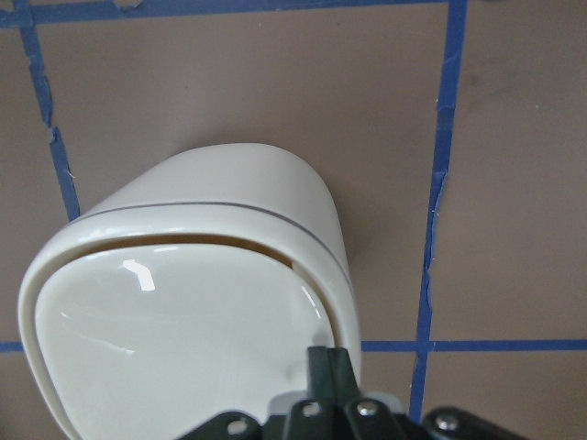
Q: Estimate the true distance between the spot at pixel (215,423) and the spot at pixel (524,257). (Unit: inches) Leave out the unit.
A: 9.9
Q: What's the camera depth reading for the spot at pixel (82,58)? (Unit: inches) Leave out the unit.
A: 9.7
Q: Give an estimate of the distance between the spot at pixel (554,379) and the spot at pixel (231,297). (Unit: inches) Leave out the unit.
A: 12.0
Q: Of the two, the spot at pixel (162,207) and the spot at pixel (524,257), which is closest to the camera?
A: spot at pixel (162,207)
